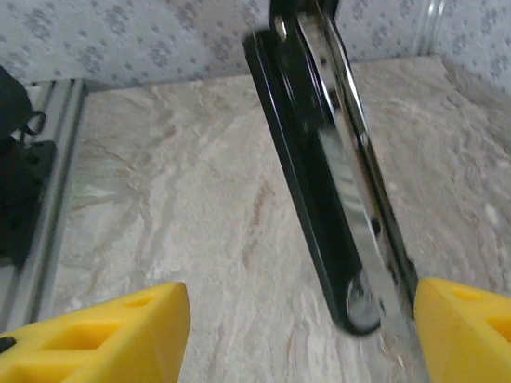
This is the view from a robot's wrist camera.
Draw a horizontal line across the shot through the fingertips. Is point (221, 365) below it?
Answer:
yes
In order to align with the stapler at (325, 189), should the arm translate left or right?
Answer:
right
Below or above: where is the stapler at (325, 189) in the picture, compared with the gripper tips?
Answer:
above
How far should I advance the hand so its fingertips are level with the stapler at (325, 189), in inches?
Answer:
2.4
